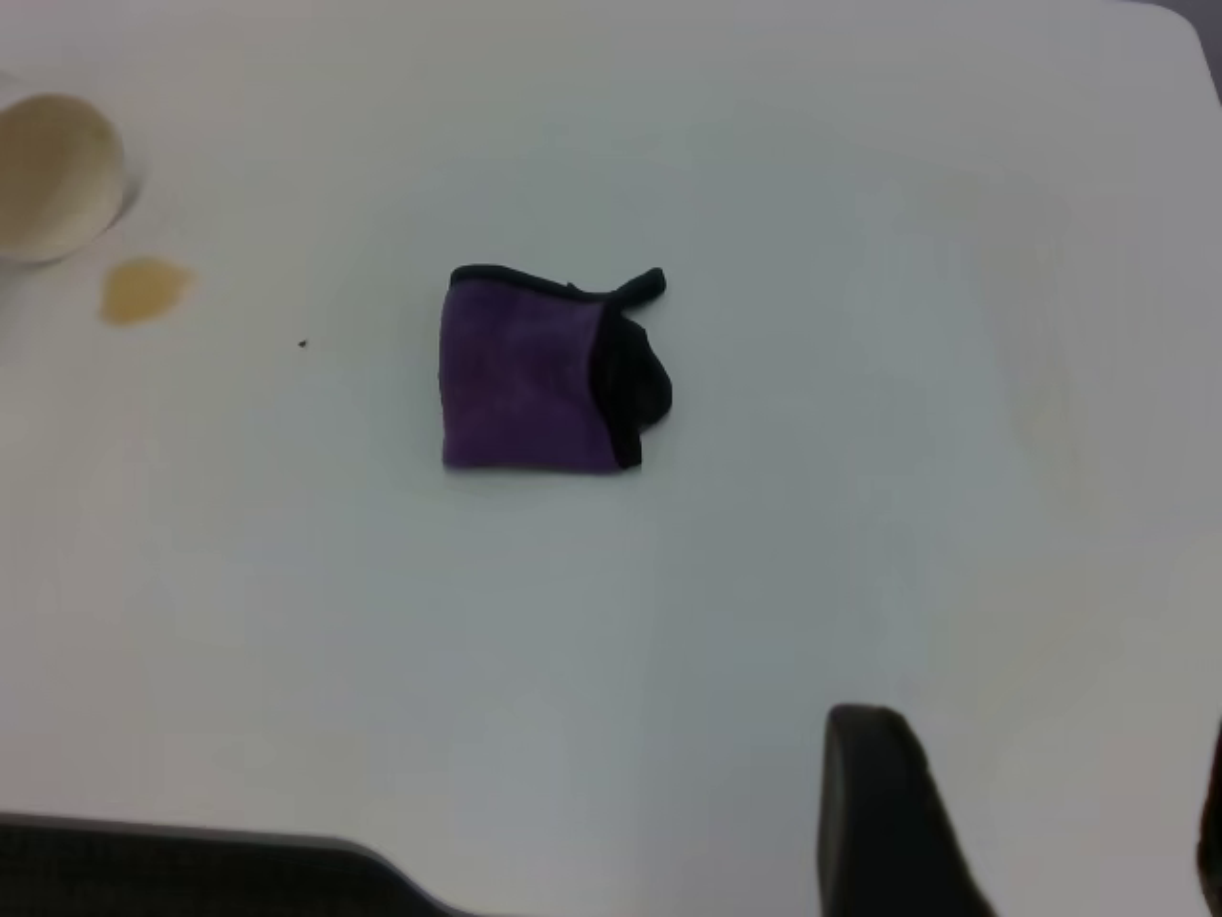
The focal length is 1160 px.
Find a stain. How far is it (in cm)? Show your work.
Pixel: (142, 287)
Opposite edges: (103, 295), (187, 286)
Span in the image = sqrt((187 - 103)^2 + (295 - 286)^2) = 84 px
Actual span ≈ 4.2 cm
Depth = focal length * actual span / span in the image = 1160 * 4.2 / 84 = 58.0 cm
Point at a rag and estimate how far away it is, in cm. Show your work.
Pixel: (537, 371)
Opposite edges: (439, 367), (664, 372)
Span in the image = sqrt((664 - 439)^2 + (372 - 367)^2) = 225 px
Actual span ≈ 11.1 cm
Depth = focal length * actual span / span in the image = 1160 * 11.1 / 225 = 57.2 cm
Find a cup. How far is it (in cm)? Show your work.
Pixel: (50, 170)
Opposite edges: (68, 94), (68, 255)
Span in the image = 255 - 94 = 161 px
Actual span ≈ 8.2 cm
Depth = focal length * actual span / span in the image = 1160 * 8.2 / 161 = 59.1 cm
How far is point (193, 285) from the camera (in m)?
0.61
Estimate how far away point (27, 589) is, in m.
0.52
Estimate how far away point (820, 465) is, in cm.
56.5
